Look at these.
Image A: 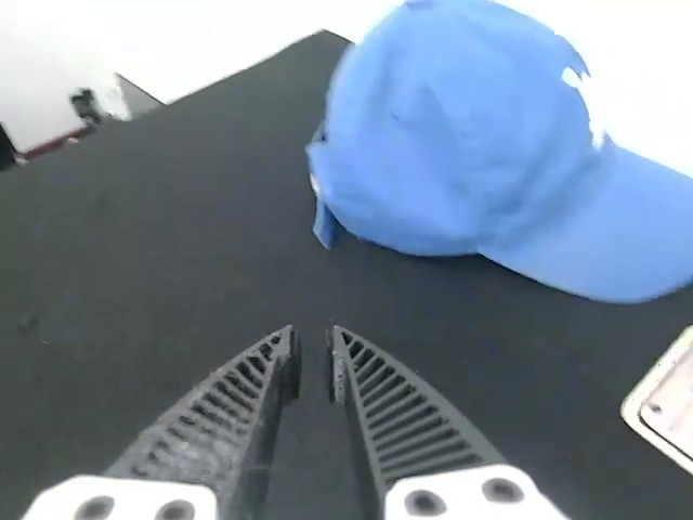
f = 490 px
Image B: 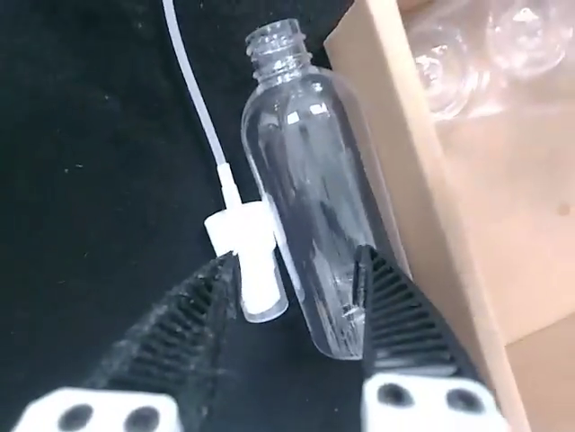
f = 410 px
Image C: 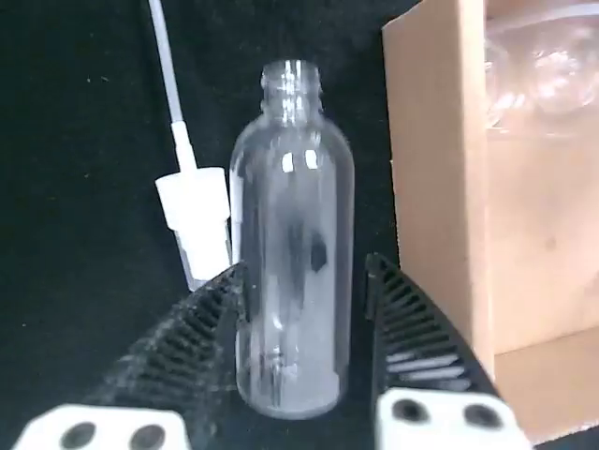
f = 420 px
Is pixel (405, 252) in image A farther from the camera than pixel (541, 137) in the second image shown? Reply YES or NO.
YES
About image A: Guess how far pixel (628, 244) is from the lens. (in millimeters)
about 269 mm
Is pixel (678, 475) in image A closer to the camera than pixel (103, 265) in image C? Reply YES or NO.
NO
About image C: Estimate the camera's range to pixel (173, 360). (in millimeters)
about 94 mm
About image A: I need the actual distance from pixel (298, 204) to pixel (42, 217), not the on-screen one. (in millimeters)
about 183 mm
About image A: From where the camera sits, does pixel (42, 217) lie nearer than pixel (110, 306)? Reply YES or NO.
NO
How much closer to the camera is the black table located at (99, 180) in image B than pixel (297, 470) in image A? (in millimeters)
74 mm
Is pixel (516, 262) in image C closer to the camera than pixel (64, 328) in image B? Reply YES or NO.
NO
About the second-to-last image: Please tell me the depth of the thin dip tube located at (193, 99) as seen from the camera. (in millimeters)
about 146 mm
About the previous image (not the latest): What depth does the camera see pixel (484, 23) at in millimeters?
about 154 mm
